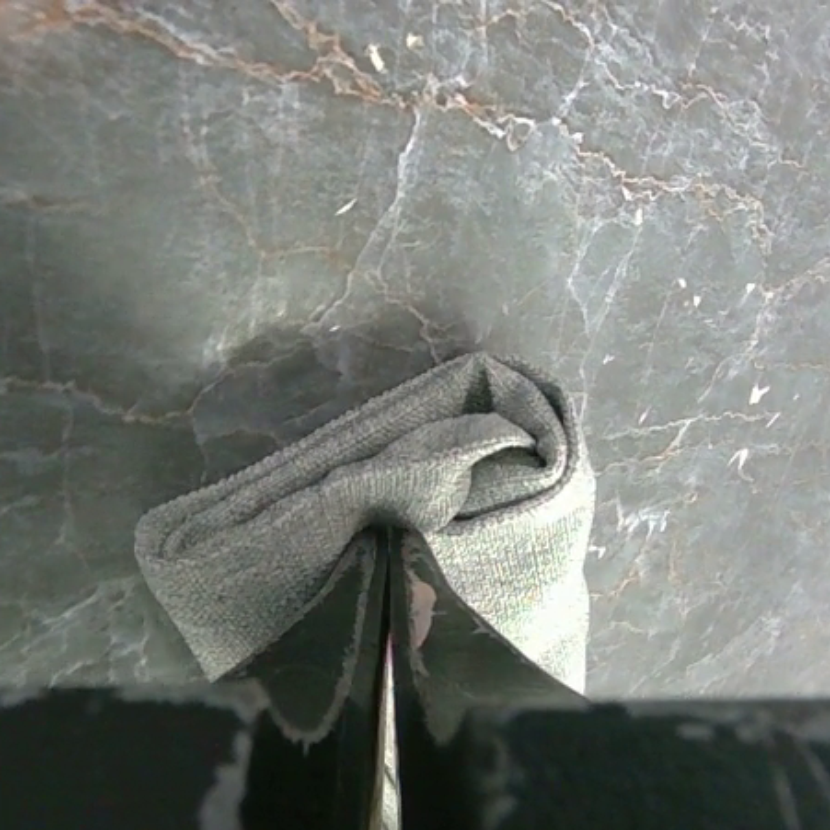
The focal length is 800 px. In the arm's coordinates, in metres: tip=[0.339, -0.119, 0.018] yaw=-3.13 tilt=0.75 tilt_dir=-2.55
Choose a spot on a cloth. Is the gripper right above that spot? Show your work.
Cloth: at (451, 461)
Going straight down, the gripper lands at: (353, 518)
Error right in the image ≈ 0.007 m
Error up in the image ≈ 0.019 m
Image right, in the arm's axes = (cos(yaw), sin(yaw)) = (cos(-3.13), sin(-3.13)) = (-1.000, -0.012)
Image up, in the arm's axes = (-sin(yaw), cos(yaw)) = (0.012, -1.000)
Move = error right · image right + error up · image up = 0.007 · (-1.000, -0.012) + 0.019 · (0.012, -1.000) = (-0.007, -0.019) m
Target = tip + move = (0.339, -0.119) + (-0.007, -0.019) = (0.332, -0.138) m
Distance to move = √((-0.007)² + (-0.019)²) = 0.02025 m
Lined up (within 0.02 m)? 0.02025 ≥ 0.02, so no
